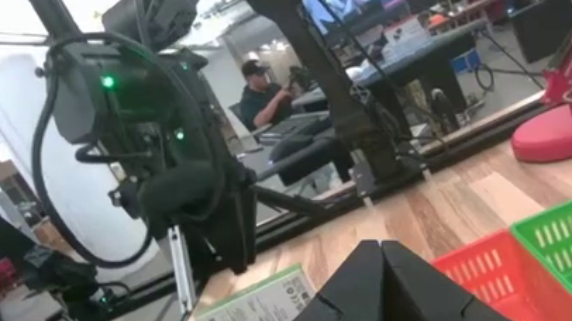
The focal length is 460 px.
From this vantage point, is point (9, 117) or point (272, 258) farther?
point (9, 117)

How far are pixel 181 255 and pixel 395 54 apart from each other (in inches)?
33.18

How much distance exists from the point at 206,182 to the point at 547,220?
27.3 cm

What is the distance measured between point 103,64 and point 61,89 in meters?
0.044

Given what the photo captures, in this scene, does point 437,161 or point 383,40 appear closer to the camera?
point 437,161

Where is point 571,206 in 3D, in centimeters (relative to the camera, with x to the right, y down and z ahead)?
(22.2, 3.5, 33.2)

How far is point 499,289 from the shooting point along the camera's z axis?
35.7cm

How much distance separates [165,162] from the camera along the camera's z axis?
0.389 m

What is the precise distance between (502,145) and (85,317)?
77.1 centimetres

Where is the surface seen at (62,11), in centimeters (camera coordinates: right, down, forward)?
(-34.3, -22.9, 75.8)

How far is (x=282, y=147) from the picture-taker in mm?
1137

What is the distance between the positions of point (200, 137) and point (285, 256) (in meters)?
0.360

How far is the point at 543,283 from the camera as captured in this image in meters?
0.298

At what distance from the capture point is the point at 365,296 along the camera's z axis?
0.074 m

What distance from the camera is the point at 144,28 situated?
1.346 feet

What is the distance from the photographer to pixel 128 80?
1.275 ft

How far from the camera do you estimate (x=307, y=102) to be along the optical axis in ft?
4.784

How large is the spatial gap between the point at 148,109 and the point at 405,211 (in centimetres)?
39.1

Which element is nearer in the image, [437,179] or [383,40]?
[437,179]

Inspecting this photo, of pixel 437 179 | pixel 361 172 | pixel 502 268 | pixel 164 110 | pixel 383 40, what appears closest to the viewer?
pixel 502 268

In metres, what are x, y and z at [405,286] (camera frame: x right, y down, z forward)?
(0.021, 0.022, 0.078)

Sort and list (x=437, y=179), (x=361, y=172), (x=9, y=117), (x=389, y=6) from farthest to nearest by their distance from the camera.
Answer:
(x=9, y=117) > (x=389, y=6) > (x=361, y=172) > (x=437, y=179)

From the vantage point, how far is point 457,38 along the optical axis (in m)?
1.217
